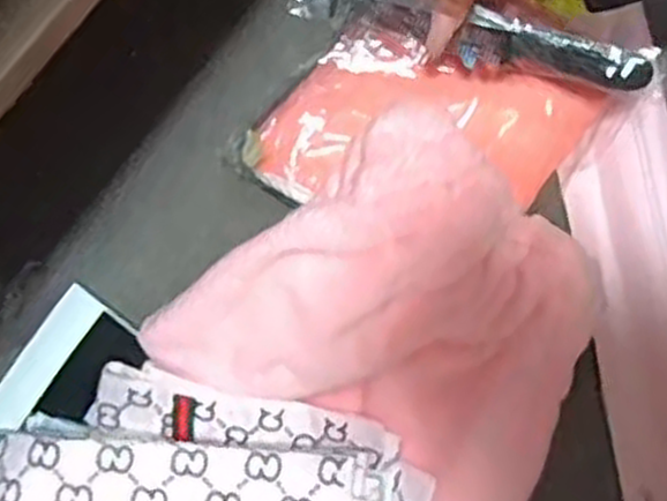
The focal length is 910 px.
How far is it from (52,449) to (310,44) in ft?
0.870

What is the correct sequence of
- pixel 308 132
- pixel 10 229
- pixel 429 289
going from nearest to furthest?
pixel 429 289 < pixel 308 132 < pixel 10 229

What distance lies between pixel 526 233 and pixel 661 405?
0.138 m

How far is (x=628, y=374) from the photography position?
0.512m

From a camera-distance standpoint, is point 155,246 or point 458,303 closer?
point 458,303

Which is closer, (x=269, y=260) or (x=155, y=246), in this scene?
(x=269, y=260)

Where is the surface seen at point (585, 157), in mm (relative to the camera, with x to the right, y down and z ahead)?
(149, -54, 524)

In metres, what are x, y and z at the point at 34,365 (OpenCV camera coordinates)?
(-0.165, 0.062, 0.547)

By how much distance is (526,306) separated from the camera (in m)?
0.461

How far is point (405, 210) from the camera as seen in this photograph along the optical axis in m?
0.446

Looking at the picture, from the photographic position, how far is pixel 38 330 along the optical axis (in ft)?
1.820

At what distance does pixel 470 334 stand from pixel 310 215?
101 mm

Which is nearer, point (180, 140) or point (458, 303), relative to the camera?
point (458, 303)

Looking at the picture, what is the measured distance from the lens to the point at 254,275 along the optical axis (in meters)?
0.456

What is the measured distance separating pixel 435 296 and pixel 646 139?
0.176m

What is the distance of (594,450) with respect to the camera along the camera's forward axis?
0.512 m

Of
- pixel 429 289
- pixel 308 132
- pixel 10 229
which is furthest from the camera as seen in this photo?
pixel 10 229

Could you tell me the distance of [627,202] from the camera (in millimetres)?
521

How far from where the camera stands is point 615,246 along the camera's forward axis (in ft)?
1.706

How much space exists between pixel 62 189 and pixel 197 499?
0.223 metres

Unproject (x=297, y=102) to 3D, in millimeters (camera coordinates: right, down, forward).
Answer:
(-20, -84, 512)

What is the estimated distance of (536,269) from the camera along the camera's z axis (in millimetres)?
458

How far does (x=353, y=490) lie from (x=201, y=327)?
11.1 centimetres
